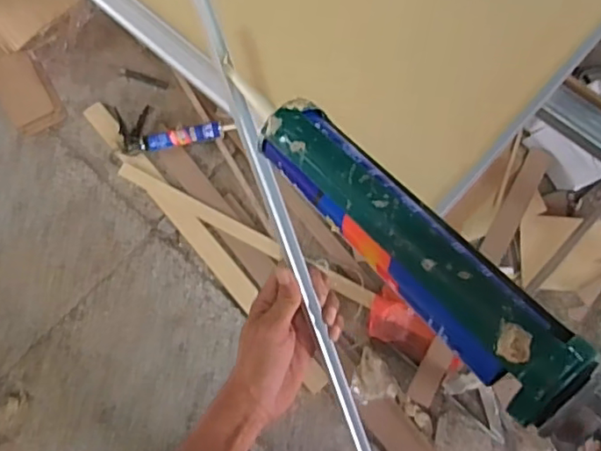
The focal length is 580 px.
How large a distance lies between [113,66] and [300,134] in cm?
167.4

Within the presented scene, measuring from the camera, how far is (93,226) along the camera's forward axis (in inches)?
66.72

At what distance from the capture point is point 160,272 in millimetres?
1645

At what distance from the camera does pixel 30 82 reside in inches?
72.01

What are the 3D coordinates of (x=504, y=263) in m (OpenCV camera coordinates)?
(0.582, 0.108, 1.653)

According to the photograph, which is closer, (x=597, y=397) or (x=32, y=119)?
(x=597, y=397)

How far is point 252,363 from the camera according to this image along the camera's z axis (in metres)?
0.490

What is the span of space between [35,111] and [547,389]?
1830 millimetres

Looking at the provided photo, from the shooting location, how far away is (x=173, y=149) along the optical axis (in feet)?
5.711

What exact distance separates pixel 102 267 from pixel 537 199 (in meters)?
1.262

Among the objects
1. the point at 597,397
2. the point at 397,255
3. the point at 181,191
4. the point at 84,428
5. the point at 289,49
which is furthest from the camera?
the point at 181,191

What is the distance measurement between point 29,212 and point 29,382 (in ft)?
1.578

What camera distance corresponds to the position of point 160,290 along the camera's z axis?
1.631m

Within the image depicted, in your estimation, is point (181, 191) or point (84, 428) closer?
point (84, 428)

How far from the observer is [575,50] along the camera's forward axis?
0.726m

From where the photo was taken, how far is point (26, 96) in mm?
1811

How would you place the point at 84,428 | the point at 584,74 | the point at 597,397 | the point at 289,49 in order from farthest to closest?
the point at 584,74 > the point at 84,428 > the point at 289,49 > the point at 597,397

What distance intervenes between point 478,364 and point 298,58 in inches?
27.86

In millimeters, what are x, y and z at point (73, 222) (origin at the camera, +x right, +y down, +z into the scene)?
(-664, -10, 1699)

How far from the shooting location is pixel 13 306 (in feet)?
5.275

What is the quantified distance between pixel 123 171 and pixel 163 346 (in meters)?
0.534

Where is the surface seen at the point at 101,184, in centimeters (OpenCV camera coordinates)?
(-59.5, -12.3, 173.4)

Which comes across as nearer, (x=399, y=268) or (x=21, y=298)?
(x=399, y=268)
